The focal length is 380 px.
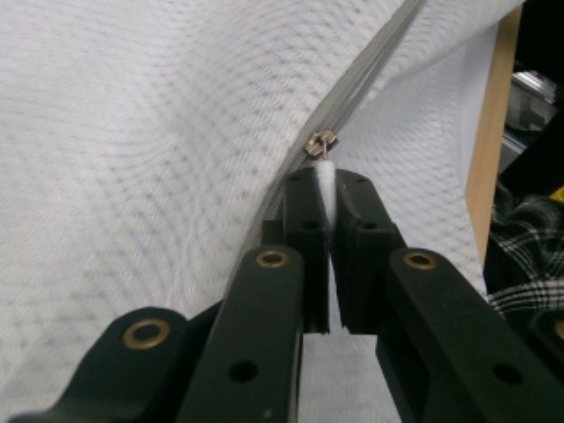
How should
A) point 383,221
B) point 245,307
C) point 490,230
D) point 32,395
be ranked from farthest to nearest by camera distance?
point 490,230 > point 32,395 > point 383,221 > point 245,307

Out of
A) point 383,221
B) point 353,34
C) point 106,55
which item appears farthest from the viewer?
point 106,55

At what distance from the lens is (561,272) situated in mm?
292

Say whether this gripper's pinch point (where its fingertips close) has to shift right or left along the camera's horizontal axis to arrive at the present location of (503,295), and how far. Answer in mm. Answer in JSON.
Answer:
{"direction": "right", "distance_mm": 138}

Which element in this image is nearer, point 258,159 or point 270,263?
point 270,263

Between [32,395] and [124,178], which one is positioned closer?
[32,395]

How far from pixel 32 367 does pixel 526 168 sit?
0.54m

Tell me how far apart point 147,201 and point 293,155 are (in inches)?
2.33

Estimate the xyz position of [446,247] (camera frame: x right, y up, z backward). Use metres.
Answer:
(0.077, -0.017, -0.175)

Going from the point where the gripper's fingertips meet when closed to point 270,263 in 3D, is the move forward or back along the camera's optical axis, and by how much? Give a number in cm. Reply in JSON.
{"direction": "back", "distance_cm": 3.5}

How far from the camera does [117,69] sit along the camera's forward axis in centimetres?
17.6

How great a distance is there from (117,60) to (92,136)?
0.04 metres

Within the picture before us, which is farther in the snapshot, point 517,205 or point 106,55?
point 517,205

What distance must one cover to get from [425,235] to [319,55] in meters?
0.09

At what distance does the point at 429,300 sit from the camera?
0.206 feet

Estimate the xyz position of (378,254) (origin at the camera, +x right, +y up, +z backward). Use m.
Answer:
(0.021, -0.009, -0.081)

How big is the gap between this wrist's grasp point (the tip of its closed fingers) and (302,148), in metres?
0.03

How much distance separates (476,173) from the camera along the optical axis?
0.764 ft

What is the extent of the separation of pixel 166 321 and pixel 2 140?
0.409ft

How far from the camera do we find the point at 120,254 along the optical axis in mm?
138

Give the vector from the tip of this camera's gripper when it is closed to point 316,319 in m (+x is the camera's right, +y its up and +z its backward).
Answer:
(-0.007, -0.023, 0.023)

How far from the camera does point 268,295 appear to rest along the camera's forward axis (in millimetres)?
67

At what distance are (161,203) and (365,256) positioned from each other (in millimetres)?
88

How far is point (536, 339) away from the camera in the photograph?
5.9cm

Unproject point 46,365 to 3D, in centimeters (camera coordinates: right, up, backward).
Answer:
(-7.1, -4.7, -11.8)

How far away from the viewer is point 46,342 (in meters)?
0.12

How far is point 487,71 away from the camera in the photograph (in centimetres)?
27.9
